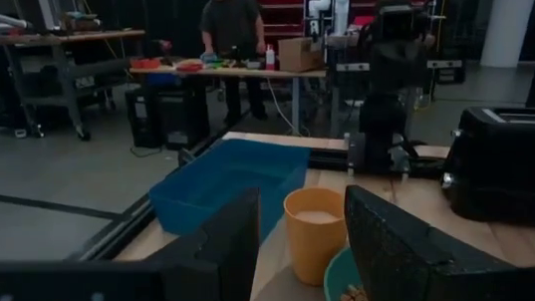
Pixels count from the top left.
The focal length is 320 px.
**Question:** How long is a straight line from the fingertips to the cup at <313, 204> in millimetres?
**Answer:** 305mm

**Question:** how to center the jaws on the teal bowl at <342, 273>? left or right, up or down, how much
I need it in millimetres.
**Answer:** right by 57mm and down by 189mm

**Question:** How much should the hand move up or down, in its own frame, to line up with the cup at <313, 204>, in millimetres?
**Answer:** down by 153mm

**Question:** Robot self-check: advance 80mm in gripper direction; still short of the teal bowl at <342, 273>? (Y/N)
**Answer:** Y

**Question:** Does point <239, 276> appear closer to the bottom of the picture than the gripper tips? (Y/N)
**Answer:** Y

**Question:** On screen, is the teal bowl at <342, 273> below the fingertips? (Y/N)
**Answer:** Y

